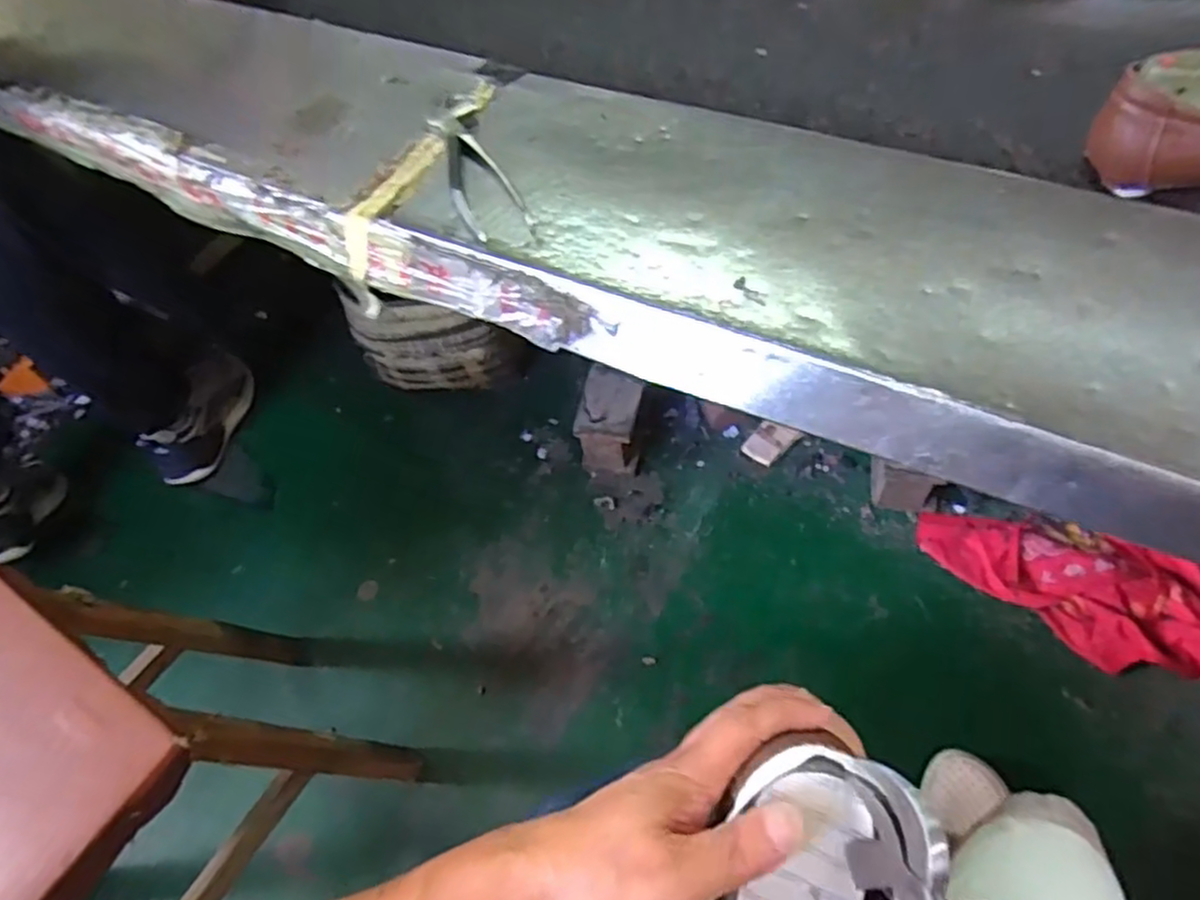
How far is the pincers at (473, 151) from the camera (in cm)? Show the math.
Edges: (459, 99), (532, 239)
Physical span: about 13.0 cm
Apparent span = sqrt((532 - 459)^2 + (239 - 99)^2) = 158 px
Focal length: about 740 px
Depth = focal length * physical span / apparent span = 740 * 13.0 / 158 = 60.9 cm
